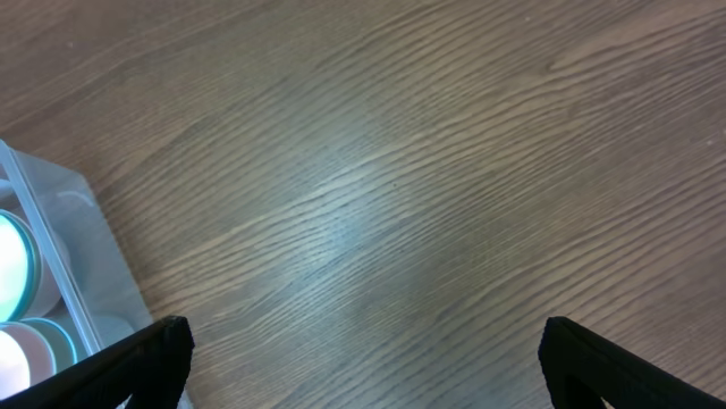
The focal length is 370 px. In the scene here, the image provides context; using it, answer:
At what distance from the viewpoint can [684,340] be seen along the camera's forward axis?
1.110ft

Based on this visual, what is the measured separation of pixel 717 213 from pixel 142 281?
567 millimetres

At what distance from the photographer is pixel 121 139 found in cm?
38.5

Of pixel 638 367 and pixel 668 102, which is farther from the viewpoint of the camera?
pixel 668 102

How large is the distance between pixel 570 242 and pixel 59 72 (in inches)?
22.18

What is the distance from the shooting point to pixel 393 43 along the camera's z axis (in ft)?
1.274

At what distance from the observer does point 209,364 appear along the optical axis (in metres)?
0.352

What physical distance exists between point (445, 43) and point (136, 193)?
35.7 cm

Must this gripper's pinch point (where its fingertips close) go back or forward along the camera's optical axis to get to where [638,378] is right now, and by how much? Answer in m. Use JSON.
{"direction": "back", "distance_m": 0.032}

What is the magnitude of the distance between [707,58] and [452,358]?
1.307ft

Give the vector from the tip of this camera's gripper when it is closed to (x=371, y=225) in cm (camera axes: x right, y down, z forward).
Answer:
(1.2, -1.3, 26.9)

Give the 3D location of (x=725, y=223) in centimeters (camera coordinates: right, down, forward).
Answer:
(35.1, 1.9, 35.1)

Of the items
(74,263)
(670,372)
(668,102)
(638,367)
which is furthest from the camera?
(668,102)

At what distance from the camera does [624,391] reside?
6.5 cm

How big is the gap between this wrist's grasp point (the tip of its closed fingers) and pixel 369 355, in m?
0.276

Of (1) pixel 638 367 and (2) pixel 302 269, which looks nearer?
(1) pixel 638 367

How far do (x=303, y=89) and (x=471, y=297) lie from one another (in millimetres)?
269

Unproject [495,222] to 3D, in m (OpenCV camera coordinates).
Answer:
(0.132, 0.019, 0.360)

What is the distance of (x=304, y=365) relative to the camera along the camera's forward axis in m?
0.349

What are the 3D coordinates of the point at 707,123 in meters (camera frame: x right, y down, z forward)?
(0.347, -0.079, 0.364)

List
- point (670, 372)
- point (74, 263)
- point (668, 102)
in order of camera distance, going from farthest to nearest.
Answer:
point (668, 102) > point (670, 372) > point (74, 263)

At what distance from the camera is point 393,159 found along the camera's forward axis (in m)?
0.372

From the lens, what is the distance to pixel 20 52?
403 millimetres

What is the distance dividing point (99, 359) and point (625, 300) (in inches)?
16.28

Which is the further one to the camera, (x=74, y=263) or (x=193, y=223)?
(x=193, y=223)

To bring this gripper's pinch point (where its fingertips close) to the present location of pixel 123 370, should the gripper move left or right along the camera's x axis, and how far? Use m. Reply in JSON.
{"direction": "left", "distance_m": 0.046}

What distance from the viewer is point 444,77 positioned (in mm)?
381
